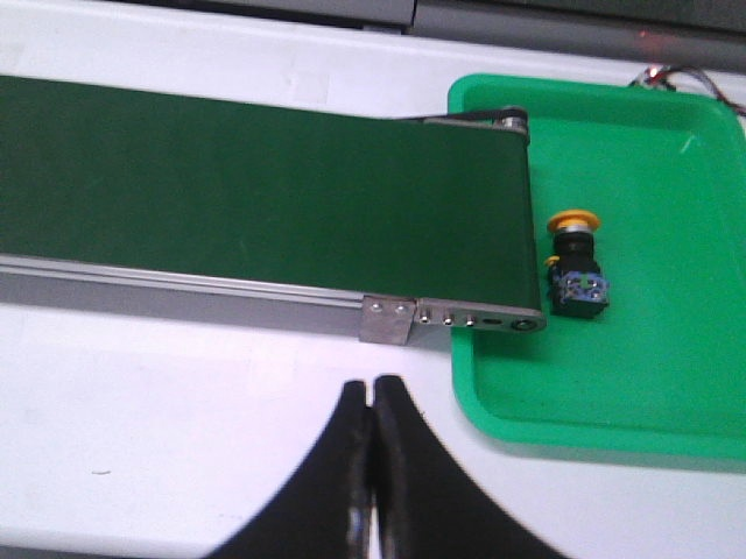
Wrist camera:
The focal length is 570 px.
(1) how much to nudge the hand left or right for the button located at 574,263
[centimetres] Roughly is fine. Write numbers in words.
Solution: right by fourteen centimetres
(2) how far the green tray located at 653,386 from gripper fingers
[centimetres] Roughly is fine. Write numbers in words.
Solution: thirty-five centimetres
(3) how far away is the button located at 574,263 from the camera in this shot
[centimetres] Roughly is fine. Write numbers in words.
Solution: forty-one centimetres
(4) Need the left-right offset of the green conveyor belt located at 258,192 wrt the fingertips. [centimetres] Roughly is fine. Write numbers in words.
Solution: left by eight centimetres
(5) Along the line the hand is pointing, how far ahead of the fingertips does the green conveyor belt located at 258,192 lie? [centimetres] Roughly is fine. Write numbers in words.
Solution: twenty-seven centimetres
